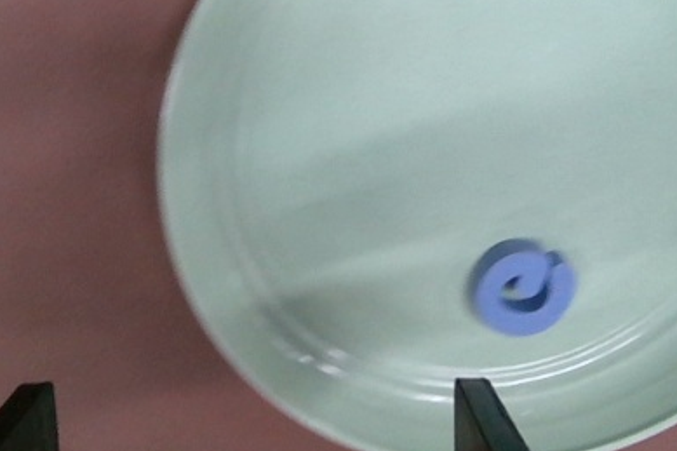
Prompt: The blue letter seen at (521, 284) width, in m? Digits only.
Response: 0.03

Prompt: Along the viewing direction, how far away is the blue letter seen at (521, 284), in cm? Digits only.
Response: 21

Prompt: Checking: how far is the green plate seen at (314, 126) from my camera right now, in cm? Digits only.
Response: 20

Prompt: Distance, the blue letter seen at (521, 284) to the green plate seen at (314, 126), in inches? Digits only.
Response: 3

